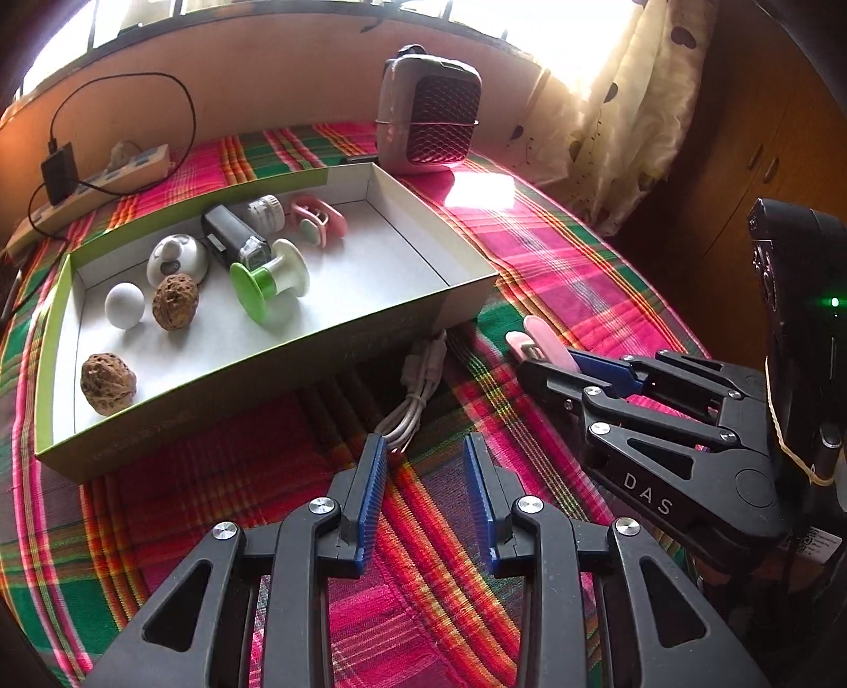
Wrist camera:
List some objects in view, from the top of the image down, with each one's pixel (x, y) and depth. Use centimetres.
portable speaker: [428, 106]; 23.3 cm
white bottle cap: [265, 215]; 17.4 cm
black plastic device: [231, 240]; 14.8 cm
white round device: [181, 253]; 14.3 cm
green and white spool: [288, 270]; 14.6 cm
brown walnut: [175, 300]; 12.4 cm
white usb cable: [421, 373]; 15.0 cm

